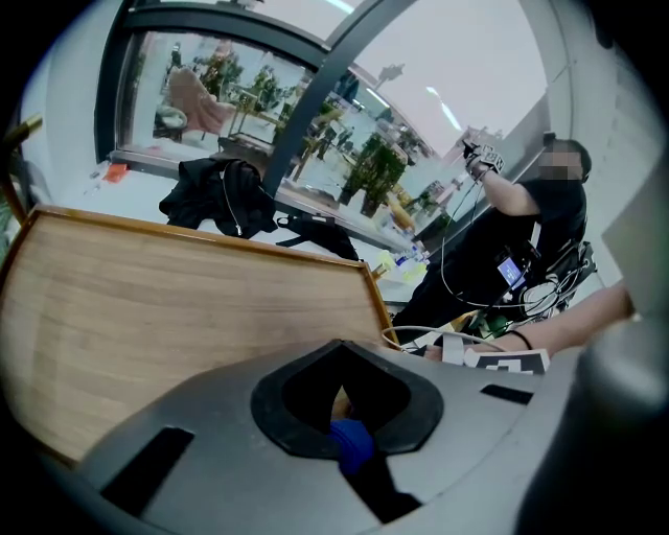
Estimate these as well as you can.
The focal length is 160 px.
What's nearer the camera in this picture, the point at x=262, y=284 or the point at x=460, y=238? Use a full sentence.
Checking the point at x=262, y=284 against the point at x=460, y=238, the one with less depth is the point at x=262, y=284.
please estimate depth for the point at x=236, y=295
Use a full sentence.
Along the camera's viewing axis, the point at x=236, y=295 is 16.9 centimeters out.
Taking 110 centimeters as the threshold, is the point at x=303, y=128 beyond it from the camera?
No
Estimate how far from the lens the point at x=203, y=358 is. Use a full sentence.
The z-distance from the camera to the point at x=203, y=358 is 11.4 centimeters.
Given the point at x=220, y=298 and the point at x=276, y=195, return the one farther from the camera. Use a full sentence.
Between the point at x=220, y=298 and the point at x=276, y=195, the greater distance from the camera belongs to the point at x=276, y=195.
